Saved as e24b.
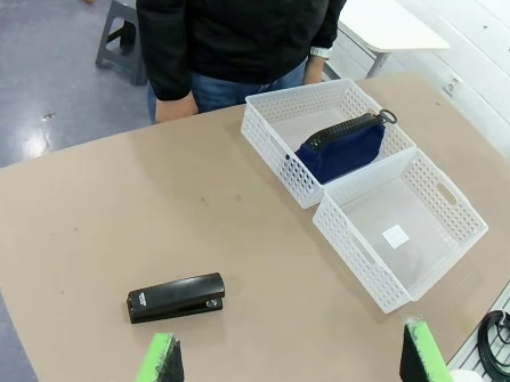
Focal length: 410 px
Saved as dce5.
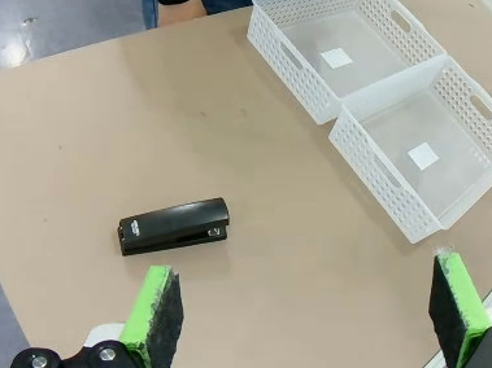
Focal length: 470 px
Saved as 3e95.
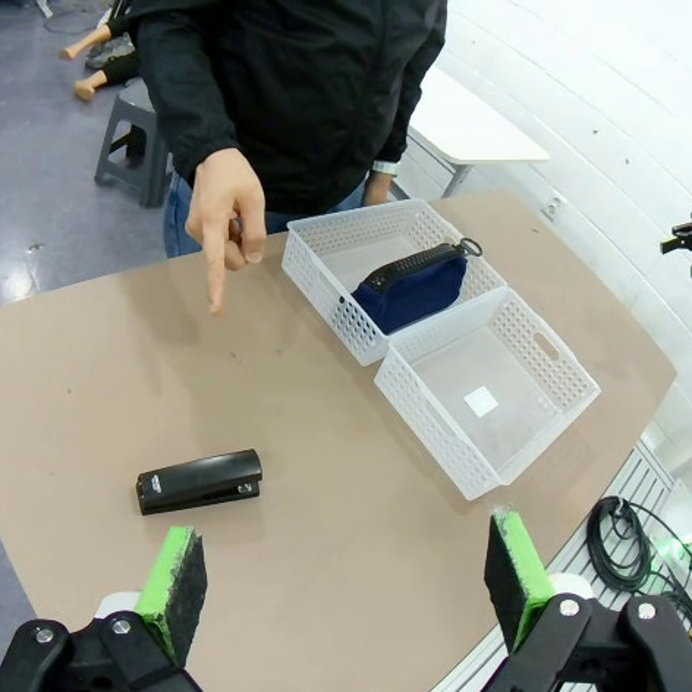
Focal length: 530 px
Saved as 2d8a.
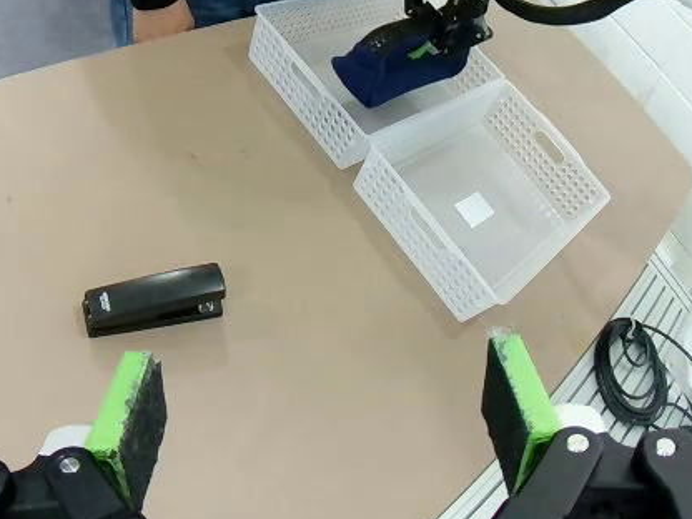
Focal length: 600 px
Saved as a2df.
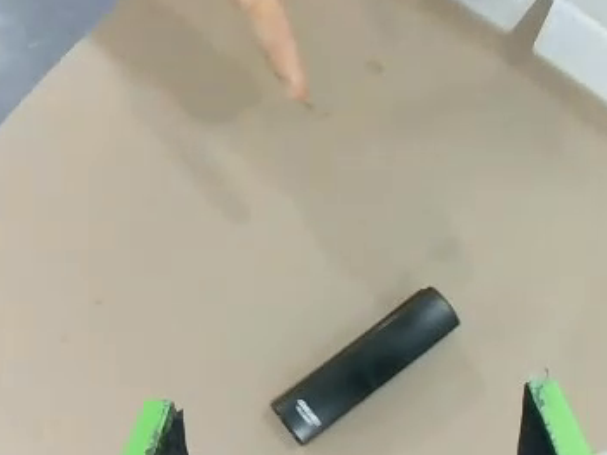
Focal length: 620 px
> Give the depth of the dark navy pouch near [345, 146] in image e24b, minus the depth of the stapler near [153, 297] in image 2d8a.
9.4 in.
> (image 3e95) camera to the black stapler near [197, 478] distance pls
18.3 in.
